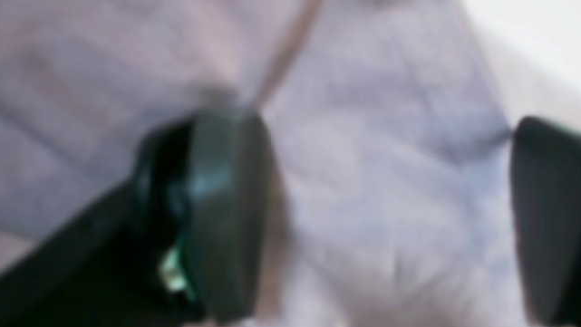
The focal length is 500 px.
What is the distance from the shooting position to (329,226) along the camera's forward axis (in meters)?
0.115

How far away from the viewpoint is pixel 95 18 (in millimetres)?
103

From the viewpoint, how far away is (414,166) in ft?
0.360

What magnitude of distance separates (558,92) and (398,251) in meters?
0.060

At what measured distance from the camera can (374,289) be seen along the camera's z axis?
0.381 ft

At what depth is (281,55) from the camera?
10.5 centimetres

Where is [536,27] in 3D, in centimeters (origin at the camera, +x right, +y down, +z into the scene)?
(6.0, -3.4, 11.4)

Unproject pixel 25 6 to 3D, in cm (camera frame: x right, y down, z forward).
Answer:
(-4.7, -2.8, 10.3)

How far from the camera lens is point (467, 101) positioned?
0.103m

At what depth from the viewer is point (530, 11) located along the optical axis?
0.371ft

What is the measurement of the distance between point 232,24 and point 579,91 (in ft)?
0.291

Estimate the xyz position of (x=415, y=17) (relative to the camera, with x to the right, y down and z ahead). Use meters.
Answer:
(0.026, -0.030, 0.099)

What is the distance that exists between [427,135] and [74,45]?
0.072m

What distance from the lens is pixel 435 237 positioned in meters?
0.113

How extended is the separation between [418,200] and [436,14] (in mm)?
41

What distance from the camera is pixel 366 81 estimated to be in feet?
0.342

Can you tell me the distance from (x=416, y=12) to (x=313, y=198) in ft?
0.150
